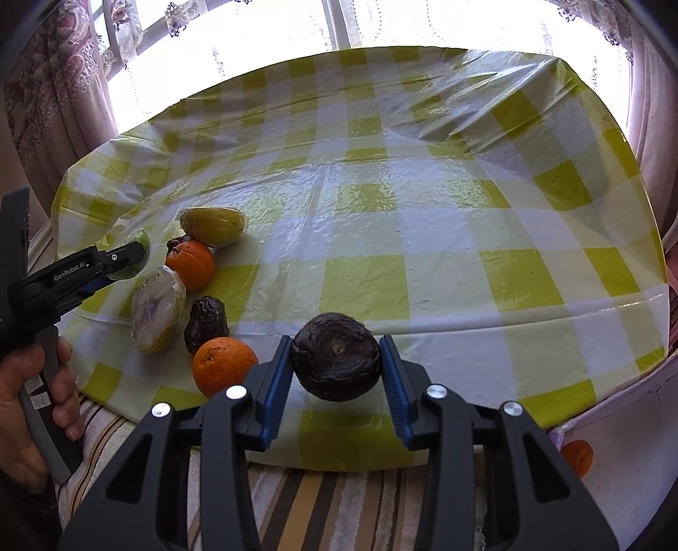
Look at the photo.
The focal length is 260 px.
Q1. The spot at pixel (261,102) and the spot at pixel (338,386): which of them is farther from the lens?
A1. The spot at pixel (261,102).

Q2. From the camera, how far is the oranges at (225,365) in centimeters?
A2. 11.6cm.

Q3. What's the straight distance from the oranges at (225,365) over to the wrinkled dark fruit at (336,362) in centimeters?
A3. 5.7cm.

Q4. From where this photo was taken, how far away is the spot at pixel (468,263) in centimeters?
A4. 16.8cm.

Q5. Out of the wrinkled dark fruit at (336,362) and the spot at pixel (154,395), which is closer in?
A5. The wrinkled dark fruit at (336,362).

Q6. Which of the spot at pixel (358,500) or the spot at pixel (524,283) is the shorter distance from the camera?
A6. The spot at pixel (358,500).

